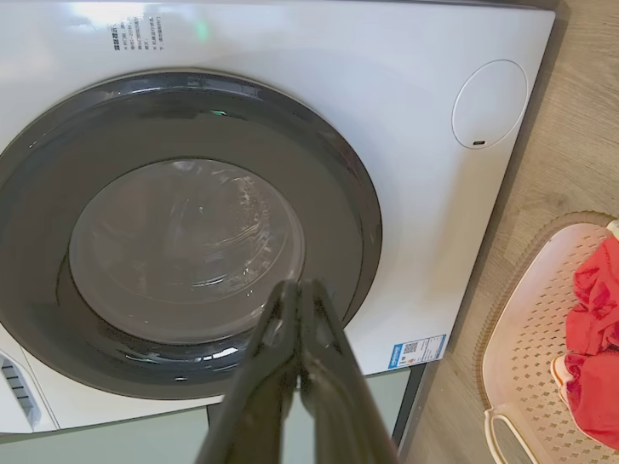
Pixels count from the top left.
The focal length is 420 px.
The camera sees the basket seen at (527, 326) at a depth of 51.2 centimetres.
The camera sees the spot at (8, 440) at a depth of 65.2 centimetres.
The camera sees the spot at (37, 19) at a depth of 37.9 centimetres.
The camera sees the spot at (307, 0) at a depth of 43.1 centimetres.
